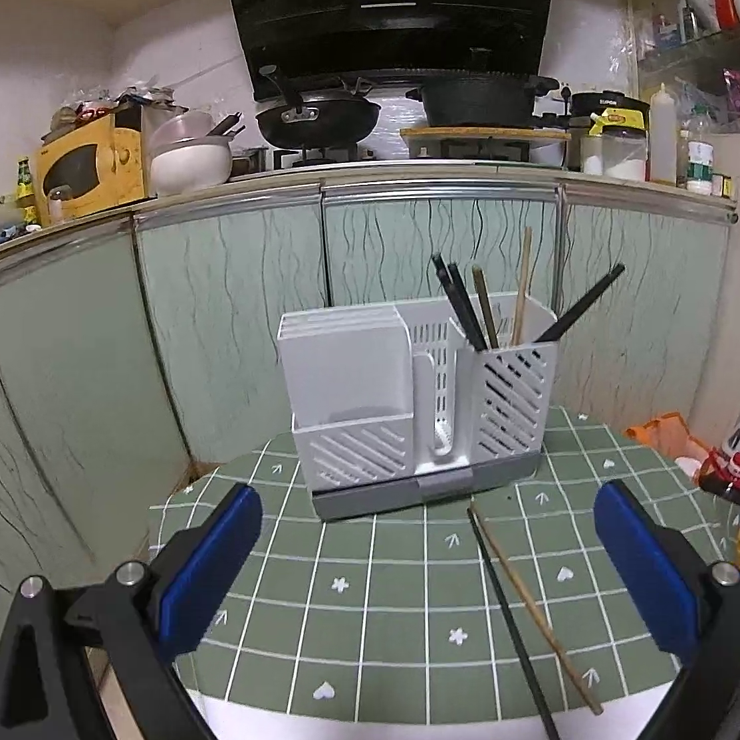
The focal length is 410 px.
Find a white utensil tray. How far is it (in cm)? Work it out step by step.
Pixel: (389, 391)
Edges: (291, 404), (555, 370)
Size in pixels = sqrt((555 - 291)^2 + (404 - 370)^2) = 266 px
True size: about 23.7 cm
Depth = focal length * true size / size in pixels = 410 * 23.7 / 266 = 36.5 cm
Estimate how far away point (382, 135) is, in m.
1.126
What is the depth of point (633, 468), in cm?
43.0
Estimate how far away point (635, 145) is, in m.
0.689
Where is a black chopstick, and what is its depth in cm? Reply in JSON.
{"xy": [559, 328], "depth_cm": 33.6}
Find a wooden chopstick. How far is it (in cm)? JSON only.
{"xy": [592, 703], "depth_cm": 20.1}
